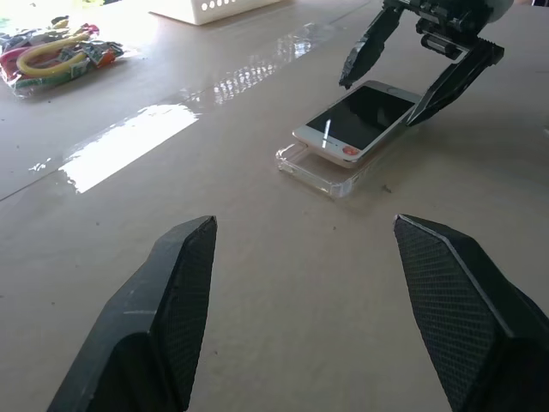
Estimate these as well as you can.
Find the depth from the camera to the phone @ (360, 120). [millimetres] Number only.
258
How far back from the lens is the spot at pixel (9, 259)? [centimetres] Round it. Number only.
18
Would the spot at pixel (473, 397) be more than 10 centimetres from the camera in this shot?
Nope.
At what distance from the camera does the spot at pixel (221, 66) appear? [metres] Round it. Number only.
0.38
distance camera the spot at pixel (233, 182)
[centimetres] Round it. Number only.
23
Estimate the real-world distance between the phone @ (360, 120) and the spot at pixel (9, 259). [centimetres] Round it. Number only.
24
